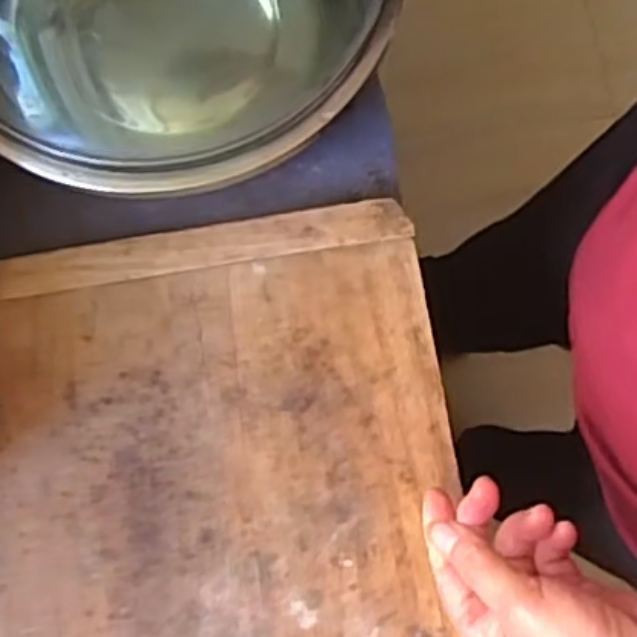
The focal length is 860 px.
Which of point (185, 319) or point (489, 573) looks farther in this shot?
point (185, 319)

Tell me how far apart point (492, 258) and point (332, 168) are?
0.333 m

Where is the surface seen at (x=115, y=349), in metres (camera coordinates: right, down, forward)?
(-0.120, 0.018, 0.500)

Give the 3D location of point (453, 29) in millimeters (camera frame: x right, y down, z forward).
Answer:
(224, -485, 1438)

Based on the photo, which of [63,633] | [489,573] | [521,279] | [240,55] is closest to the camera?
[489,573]

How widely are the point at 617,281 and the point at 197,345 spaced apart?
0.762 feet

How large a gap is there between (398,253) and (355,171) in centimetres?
7.2

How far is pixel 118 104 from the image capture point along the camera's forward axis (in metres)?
0.547

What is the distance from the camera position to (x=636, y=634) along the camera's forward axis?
35.4 cm

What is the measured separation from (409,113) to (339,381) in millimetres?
981

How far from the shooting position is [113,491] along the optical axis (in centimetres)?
48.6

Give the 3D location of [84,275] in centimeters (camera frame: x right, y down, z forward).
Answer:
(-14.0, -2.6, 50.6)

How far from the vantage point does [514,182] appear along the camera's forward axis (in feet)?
4.618

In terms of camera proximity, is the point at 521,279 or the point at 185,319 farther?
the point at 521,279

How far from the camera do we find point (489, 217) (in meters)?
1.378

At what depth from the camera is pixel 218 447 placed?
0.494m

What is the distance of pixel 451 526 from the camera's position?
40.1cm

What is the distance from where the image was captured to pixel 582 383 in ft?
1.519

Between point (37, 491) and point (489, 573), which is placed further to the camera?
point (37, 491)

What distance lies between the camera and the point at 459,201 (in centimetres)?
137.8

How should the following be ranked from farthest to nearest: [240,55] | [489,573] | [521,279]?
[521,279] → [240,55] → [489,573]

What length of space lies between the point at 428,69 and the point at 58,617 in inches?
45.34

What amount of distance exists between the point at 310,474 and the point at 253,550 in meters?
0.052
